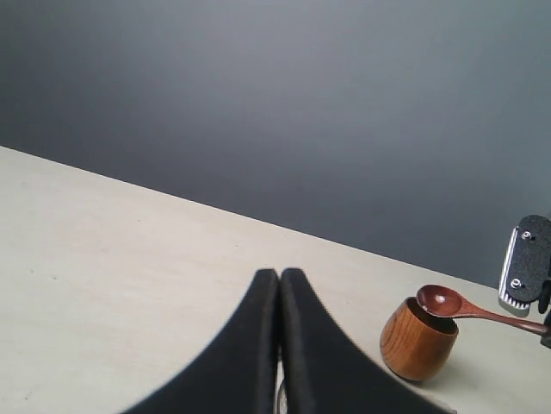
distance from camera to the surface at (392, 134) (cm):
101
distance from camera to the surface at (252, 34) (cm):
88
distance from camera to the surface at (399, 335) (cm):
52
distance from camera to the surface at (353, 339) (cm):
60
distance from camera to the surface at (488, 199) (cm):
109
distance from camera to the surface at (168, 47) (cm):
88
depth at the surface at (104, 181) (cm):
70
